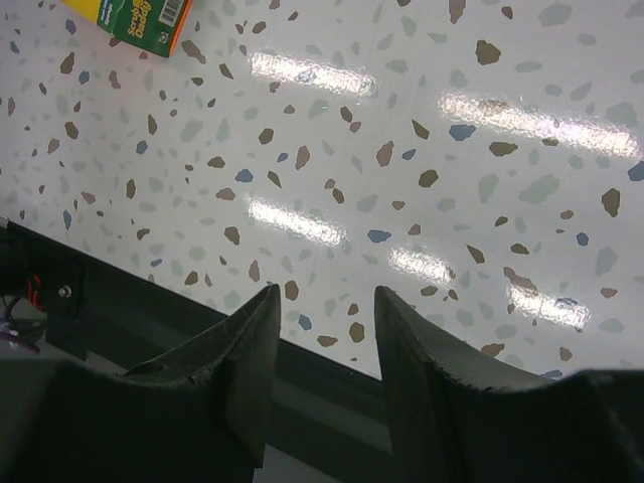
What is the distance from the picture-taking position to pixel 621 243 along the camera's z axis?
274 millimetres

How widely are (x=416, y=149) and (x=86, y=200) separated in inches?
14.13

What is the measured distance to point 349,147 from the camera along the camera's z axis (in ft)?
1.073

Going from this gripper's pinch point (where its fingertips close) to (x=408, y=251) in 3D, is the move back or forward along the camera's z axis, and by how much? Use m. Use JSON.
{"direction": "forward", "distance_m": 0.175}

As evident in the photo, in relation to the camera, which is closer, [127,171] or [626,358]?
[626,358]

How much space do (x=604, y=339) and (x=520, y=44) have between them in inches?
8.71

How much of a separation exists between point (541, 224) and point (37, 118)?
0.521 meters

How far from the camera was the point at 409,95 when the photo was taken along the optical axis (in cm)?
30.5

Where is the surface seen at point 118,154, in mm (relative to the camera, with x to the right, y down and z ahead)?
(-220, -97, 407)

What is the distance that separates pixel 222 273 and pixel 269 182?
102mm

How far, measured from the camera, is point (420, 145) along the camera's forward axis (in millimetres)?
309

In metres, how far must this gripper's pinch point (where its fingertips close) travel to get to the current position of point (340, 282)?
0.200

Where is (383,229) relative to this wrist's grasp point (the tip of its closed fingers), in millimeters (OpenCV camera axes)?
(46, -33, 179)

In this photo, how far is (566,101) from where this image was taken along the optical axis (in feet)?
0.892

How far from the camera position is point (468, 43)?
28.6 centimetres

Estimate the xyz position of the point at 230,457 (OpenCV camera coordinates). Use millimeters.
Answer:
(-20, 41, 77)

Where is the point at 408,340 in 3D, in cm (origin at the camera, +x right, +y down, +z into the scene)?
(1.8, 2.1, 9.2)

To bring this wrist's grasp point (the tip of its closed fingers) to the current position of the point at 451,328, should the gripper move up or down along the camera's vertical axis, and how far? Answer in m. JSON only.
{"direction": "down", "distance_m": 0.048}

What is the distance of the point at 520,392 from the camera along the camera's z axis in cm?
4.3

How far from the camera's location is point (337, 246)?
0.344 metres

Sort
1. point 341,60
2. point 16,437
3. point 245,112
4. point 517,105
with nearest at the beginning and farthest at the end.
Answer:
point 16,437 → point 517,105 → point 341,60 → point 245,112

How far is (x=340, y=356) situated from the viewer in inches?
14.19

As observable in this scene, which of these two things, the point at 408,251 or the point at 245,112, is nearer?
the point at 408,251

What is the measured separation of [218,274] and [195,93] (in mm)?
172

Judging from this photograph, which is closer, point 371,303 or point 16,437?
point 16,437

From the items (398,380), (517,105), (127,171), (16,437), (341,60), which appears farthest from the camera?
(127,171)

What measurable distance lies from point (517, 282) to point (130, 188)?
0.378 meters
